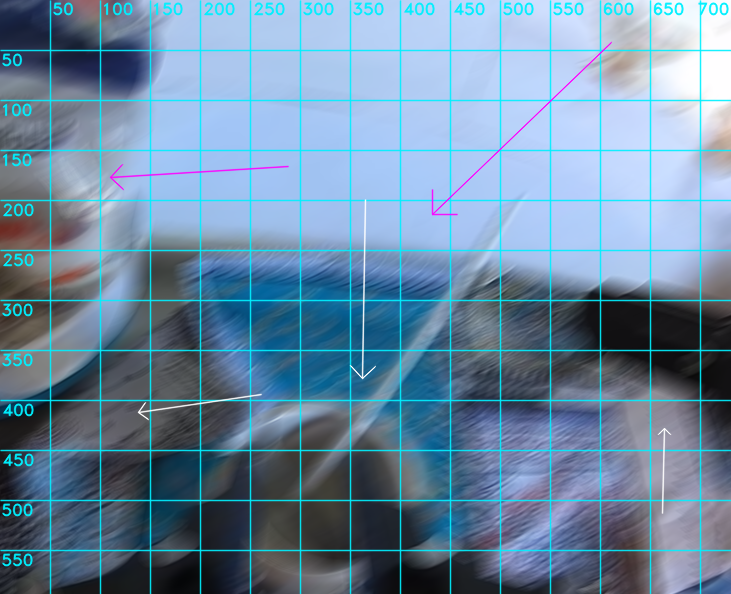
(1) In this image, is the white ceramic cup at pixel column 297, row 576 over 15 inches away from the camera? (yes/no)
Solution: No.
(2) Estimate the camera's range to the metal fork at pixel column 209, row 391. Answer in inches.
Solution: 11.6 inches.
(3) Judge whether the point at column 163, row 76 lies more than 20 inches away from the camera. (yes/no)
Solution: No.
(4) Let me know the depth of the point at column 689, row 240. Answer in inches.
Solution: 14.5 inches.
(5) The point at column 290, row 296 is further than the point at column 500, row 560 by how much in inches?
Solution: 4.5 inches.
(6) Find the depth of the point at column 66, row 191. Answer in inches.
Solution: 7.3 inches.
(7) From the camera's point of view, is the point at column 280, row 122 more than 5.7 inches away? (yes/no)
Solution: Yes.
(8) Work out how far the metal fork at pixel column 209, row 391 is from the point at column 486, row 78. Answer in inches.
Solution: 11.2 inches.
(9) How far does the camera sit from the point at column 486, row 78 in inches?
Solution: 10.8 inches.
